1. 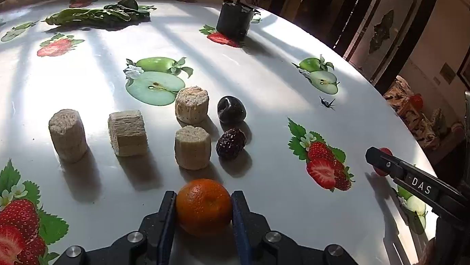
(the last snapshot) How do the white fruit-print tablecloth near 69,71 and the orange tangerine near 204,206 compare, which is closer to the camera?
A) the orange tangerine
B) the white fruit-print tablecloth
A) the orange tangerine

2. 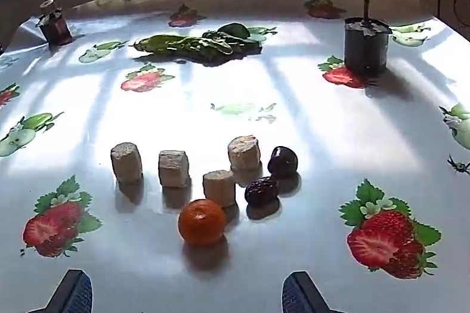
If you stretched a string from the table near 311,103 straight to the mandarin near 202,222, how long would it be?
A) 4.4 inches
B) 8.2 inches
B) 8.2 inches

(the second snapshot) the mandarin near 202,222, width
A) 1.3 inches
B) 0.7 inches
A) 1.3 inches

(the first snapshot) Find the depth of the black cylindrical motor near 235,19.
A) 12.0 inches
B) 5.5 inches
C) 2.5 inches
A) 12.0 inches

